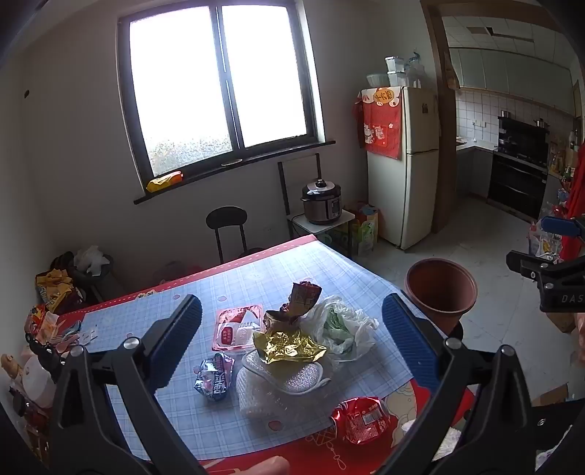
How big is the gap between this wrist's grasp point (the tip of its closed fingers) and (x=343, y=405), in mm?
346

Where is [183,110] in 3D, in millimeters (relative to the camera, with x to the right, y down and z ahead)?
(-746, -840, 1234)

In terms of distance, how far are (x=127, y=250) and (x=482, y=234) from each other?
323.9 centimetres

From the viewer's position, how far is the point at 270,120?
5.270ft

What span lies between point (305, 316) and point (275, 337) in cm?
10.1

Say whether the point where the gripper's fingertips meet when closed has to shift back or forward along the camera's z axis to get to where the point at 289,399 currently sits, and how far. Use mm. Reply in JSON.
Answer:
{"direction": "forward", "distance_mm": 180}

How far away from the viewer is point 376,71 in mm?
1641

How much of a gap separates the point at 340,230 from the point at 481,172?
2.449 meters

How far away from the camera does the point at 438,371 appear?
2.28 inches

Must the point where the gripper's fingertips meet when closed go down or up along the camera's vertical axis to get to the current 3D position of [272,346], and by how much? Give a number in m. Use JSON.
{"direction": "down", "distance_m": 0.183}

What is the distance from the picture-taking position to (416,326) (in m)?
0.079

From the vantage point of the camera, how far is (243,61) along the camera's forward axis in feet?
4.192

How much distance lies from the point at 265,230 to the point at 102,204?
125.6 centimetres

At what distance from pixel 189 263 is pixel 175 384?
4.077 feet

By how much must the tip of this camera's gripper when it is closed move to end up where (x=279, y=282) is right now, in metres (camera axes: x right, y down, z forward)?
(-0.040, 0.115, 0.554)

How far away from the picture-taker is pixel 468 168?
7.821 feet

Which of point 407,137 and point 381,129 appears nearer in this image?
point 407,137

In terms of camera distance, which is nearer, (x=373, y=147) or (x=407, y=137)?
(x=407, y=137)

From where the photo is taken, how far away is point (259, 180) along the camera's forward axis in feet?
5.205

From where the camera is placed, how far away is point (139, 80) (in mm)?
956

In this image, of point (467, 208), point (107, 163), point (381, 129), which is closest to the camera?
point (107, 163)

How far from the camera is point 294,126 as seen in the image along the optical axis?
1.734m

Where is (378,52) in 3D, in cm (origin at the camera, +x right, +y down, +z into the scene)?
(84.7, -179.8, 155.2)

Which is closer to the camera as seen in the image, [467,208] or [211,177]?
[211,177]

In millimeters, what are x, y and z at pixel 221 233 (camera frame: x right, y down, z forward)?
(-522, -7, 1596)

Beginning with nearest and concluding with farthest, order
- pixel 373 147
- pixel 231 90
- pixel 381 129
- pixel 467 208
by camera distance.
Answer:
pixel 231 90, pixel 381 129, pixel 373 147, pixel 467 208

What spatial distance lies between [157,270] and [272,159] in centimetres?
117.3
